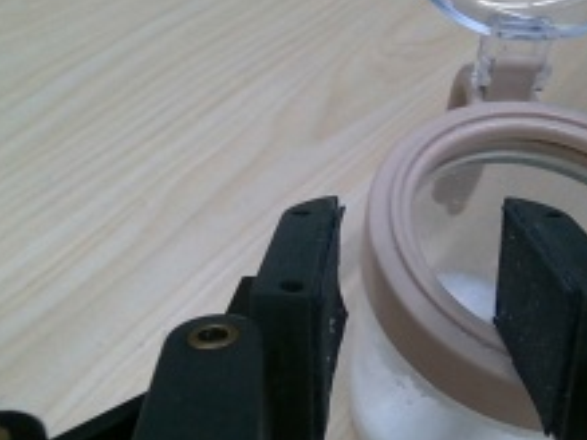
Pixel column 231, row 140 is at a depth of 0.271m.
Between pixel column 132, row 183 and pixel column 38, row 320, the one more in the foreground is pixel column 38, row 320.
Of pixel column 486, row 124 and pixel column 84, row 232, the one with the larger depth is pixel column 84, row 232.
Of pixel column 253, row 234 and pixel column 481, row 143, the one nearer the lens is pixel column 481, row 143.
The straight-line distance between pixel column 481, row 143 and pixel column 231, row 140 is 0.150m.
